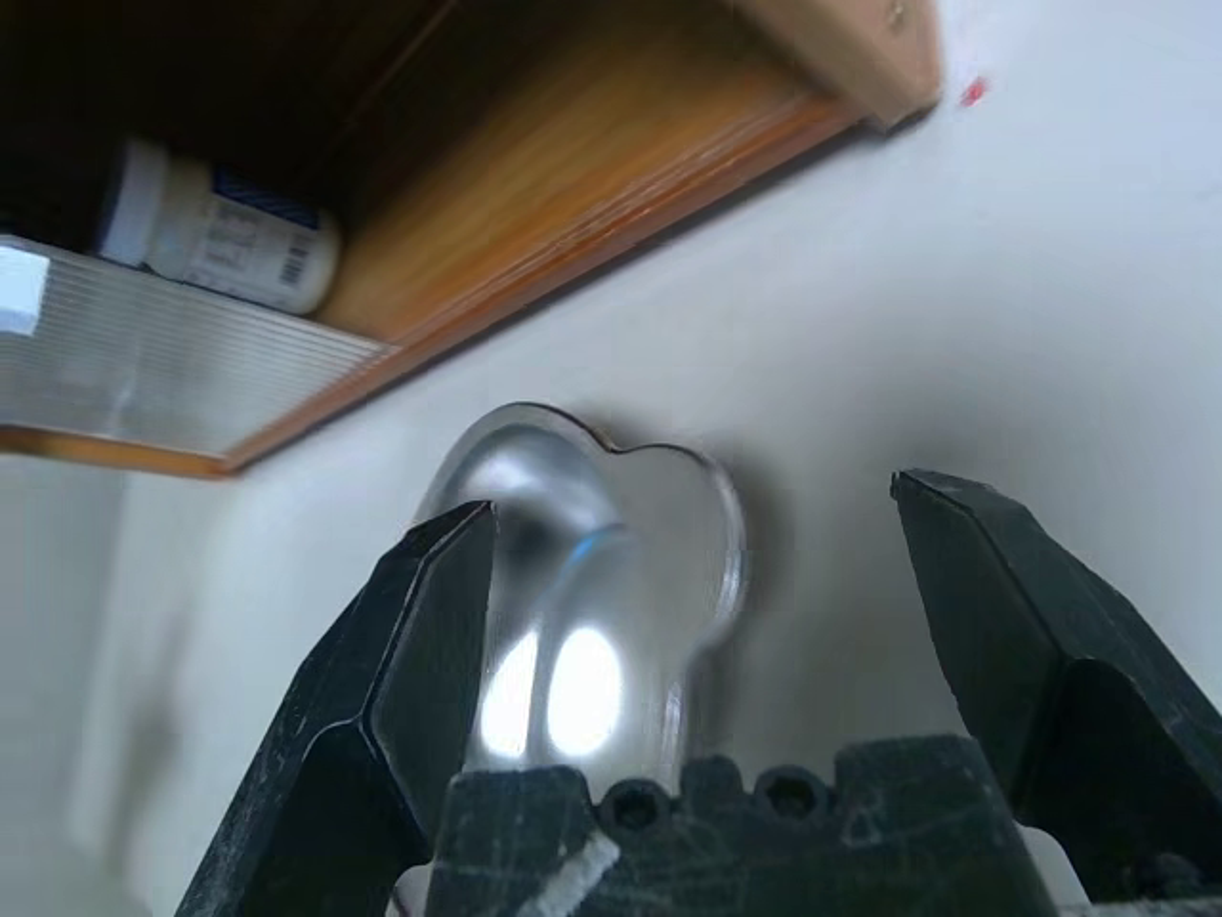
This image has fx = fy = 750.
the white bottle - width: 4.2 cm.
the white bottle measured length: 7.8 cm.
